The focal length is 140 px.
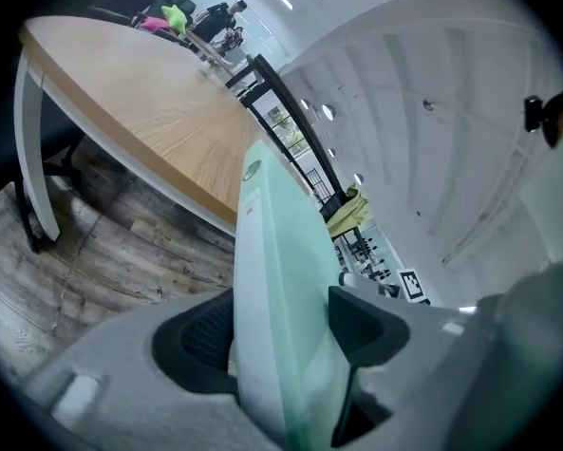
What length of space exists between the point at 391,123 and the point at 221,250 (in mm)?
5040

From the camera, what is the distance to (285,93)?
26.03 inches

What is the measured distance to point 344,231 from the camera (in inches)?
51.53

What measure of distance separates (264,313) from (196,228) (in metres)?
1.08

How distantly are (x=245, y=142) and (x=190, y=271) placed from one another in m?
0.80

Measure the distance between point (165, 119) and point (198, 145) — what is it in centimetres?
6.1

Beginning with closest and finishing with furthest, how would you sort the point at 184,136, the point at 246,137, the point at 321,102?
the point at 184,136 → the point at 246,137 → the point at 321,102

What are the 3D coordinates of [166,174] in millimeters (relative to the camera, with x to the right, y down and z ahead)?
(-128, -55, 128)

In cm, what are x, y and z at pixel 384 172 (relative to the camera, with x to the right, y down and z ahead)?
(429.9, -217.9, 492.9)

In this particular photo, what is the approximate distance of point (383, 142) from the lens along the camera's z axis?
12.586ft

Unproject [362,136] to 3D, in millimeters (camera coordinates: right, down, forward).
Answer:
(3240, -3566, 4676)

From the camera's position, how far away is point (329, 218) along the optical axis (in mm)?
1267

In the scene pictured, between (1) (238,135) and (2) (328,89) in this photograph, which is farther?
(2) (328,89)

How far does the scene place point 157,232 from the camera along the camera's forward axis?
0.69 m

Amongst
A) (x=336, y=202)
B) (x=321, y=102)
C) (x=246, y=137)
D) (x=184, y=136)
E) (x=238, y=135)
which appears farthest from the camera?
(x=321, y=102)

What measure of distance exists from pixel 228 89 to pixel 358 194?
4.032ft

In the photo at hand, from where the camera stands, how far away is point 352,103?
12.085 ft

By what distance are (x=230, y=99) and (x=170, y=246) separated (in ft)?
2.76

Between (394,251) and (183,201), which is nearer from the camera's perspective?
(183,201)

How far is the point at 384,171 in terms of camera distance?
192.52 inches

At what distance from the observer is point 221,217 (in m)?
0.19

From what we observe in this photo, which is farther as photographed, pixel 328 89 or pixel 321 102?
pixel 321 102

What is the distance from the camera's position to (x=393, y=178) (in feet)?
15.17
